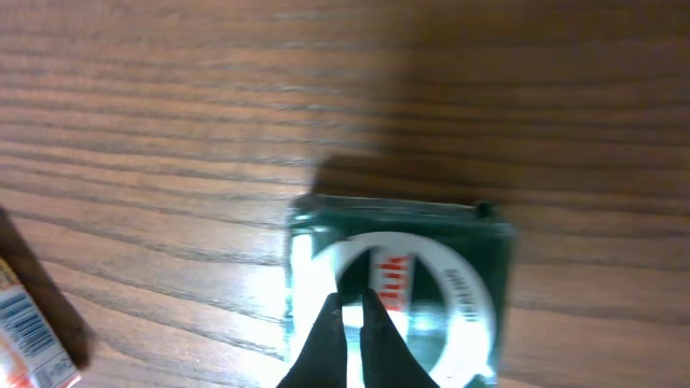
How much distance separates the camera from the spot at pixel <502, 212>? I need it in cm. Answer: 11.2
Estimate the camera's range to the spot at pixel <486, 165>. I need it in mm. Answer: 110
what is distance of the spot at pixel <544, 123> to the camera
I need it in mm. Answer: 105
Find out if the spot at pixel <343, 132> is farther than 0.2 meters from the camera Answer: No.
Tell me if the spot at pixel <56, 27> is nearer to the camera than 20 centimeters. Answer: Yes.
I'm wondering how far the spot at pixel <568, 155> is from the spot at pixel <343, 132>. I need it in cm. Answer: 7.0
